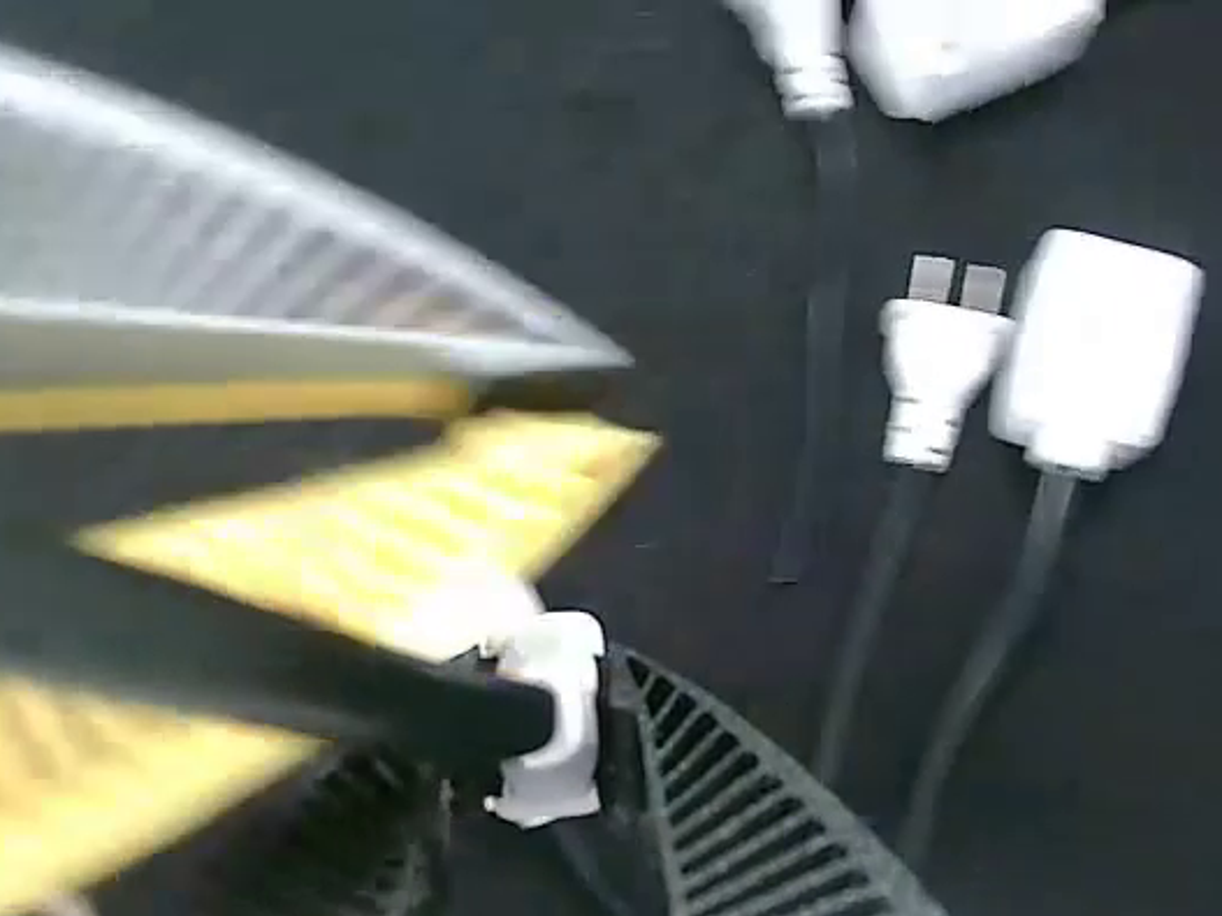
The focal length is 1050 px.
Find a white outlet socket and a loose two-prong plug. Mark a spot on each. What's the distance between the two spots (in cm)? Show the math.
White outlet socket: at (1100, 346), depth ~ 23.5 cm
Loose two-prong plug: at (937, 358), depth ~ 24.7 cm
Difference in the image plane ~ 3.2 cm
Depth difference = 24.7 - 23.5 = 1.2 cm
Straight-line distance = sqrt(difference in the image plane**2 + depth difference**2) = sqrt(3.2**2 + 1.2**2) = 3.4 cm
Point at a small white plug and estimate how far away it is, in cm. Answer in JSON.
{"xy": [573, 754], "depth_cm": 11.9}
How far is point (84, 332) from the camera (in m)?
0.085
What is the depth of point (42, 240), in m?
0.081
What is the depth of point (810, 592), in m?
0.239
